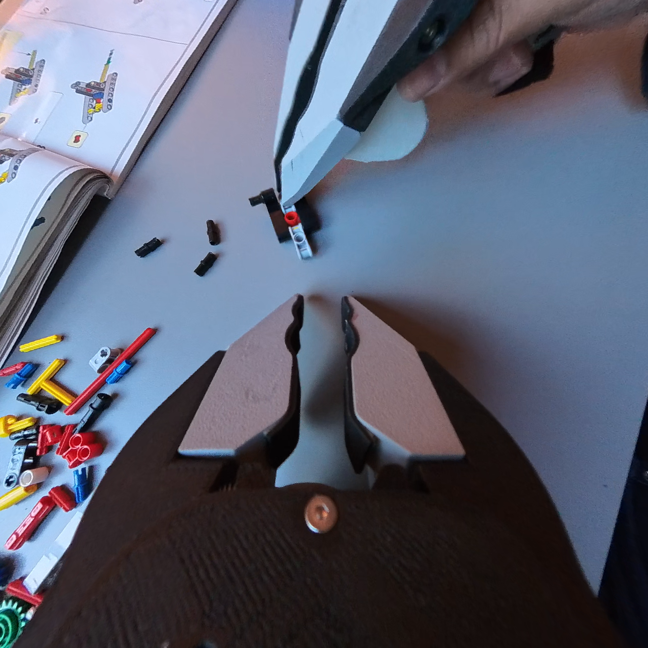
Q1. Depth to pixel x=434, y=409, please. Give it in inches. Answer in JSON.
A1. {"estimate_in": 2.9}

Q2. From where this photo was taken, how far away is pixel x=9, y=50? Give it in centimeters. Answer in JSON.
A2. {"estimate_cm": 23.1}

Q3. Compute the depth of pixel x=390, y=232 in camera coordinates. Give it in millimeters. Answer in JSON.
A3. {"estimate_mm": 164}

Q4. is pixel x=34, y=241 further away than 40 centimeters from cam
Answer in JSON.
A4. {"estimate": false}

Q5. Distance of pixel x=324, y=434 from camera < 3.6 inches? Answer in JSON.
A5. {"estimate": false}

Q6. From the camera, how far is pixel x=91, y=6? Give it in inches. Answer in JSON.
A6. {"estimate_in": 9.4}

